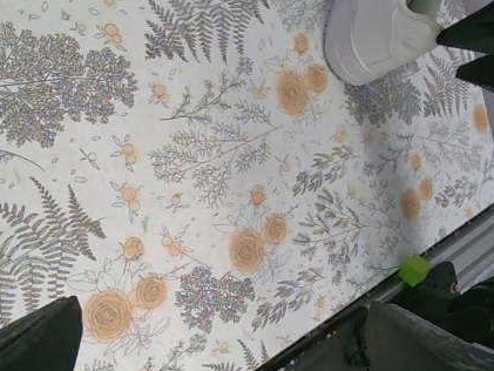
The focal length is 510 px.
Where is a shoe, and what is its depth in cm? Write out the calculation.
Position in the image: (383, 28)
Opposite edges: (327, 24), (440, 24)
Apparent size = 440 - 327 = 113 px
Real size ≈ 11.9 cm
Distance from the camera = focal length · real size / apparent size = 510 · 11.9 / 113 = 53.7 cm
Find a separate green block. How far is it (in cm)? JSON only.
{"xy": [413, 269], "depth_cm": 60.5}
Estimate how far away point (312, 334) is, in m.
0.53
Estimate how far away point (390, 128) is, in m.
0.61
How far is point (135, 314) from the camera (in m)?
0.41
